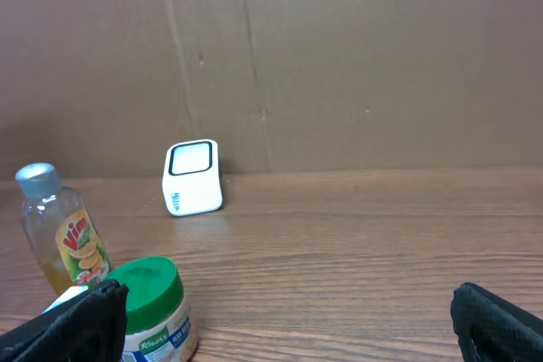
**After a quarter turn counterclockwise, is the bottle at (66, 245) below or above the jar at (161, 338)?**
below

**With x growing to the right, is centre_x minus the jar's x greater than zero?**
yes

